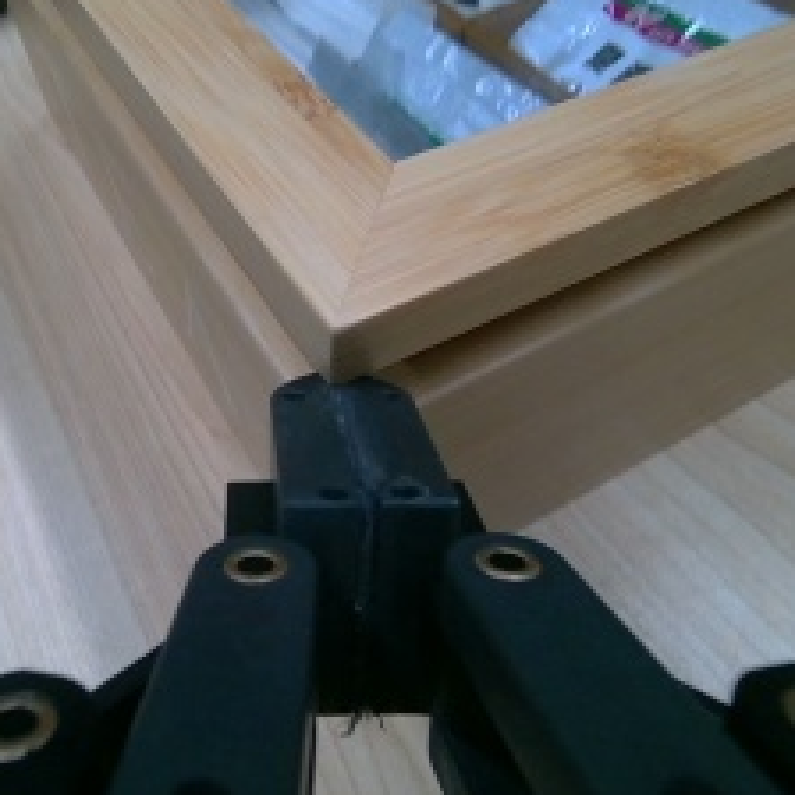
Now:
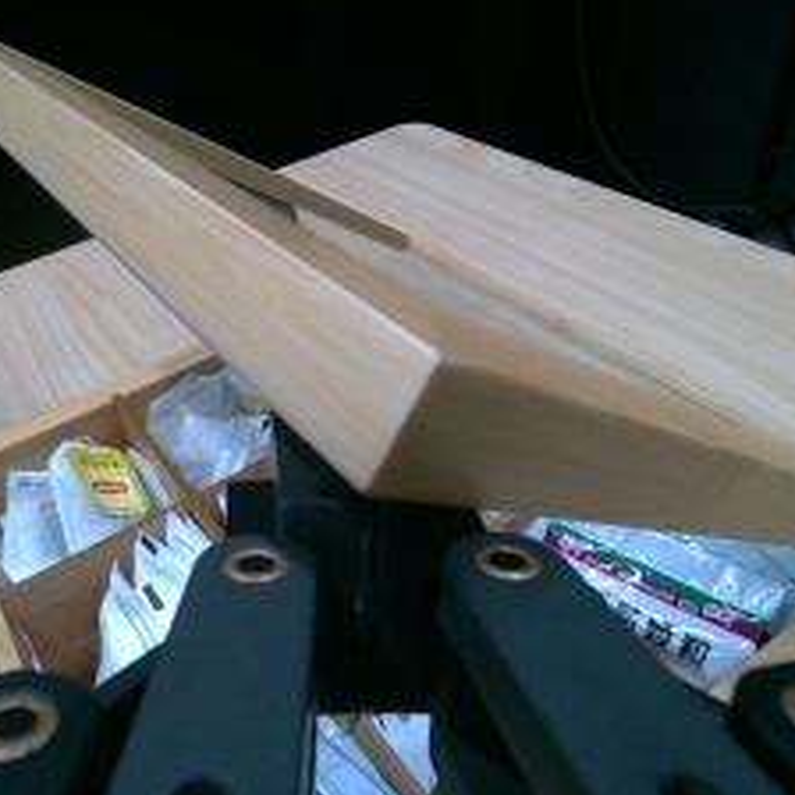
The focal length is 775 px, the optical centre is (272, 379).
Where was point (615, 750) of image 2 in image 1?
on the gripper
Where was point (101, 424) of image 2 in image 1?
out of view
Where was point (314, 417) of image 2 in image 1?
moved
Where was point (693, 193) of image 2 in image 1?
out of view
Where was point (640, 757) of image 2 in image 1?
on the gripper
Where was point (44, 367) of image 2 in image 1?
out of view
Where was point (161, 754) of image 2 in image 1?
on the gripper
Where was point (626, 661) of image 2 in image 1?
on the gripper
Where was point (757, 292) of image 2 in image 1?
out of view
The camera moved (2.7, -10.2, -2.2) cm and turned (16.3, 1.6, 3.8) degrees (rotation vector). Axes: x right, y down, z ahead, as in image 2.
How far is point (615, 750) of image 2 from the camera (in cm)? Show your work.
In image 1: it moves with the camera, so can't triangulate
Depth by eye ≈ 5.0 cm
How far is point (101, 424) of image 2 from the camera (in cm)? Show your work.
In image 1: out of view, so can't triangulate
Depth by eye ≈ 30.5 cm
